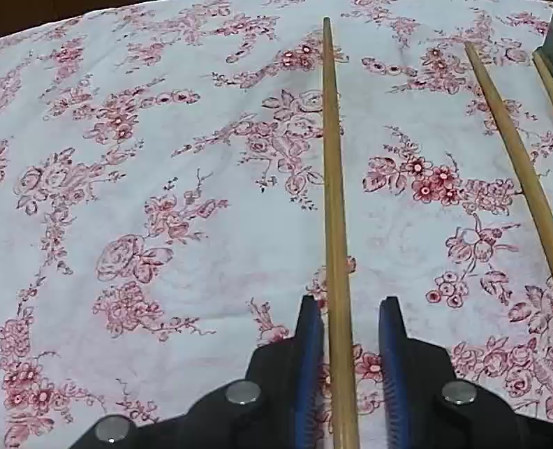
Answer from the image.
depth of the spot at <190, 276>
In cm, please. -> 14.7 cm from the camera.
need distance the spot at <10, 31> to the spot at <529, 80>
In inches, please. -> 69.5 in
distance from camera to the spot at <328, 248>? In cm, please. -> The camera is 14.8 cm from the spot at <328, 248>.
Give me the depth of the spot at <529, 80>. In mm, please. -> Its depth is about 198 mm.
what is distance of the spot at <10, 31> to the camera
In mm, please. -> 1316 mm or so.
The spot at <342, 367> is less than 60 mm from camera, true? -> No
